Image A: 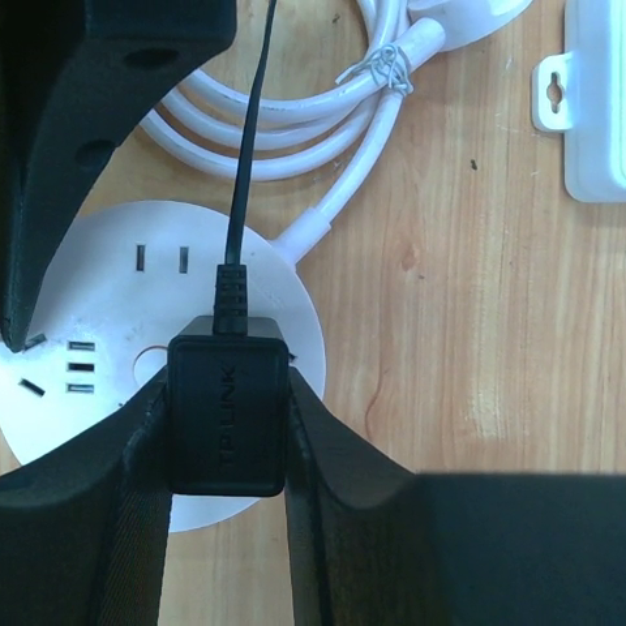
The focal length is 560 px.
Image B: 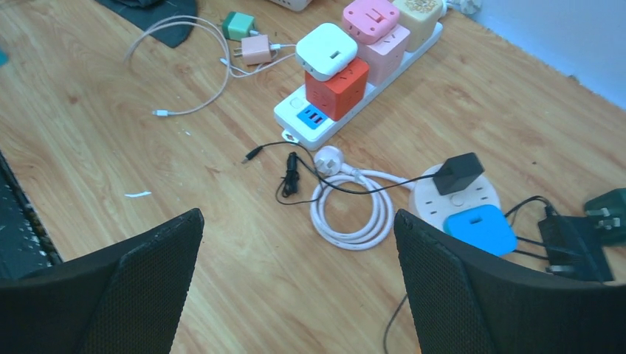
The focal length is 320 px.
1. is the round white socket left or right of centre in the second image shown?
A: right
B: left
A
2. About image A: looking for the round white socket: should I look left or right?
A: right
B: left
B
